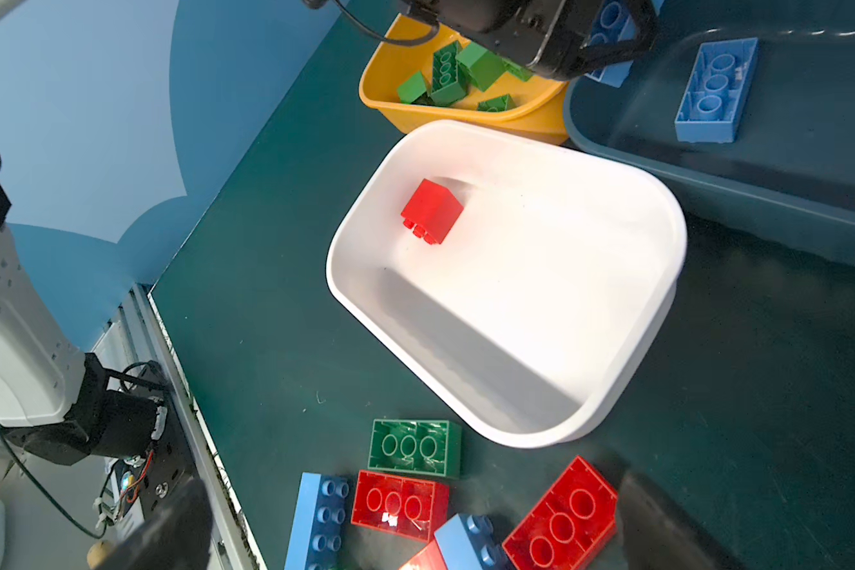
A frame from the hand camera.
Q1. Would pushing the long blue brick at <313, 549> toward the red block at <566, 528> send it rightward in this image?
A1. yes

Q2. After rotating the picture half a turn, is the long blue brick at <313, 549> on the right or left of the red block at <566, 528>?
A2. right

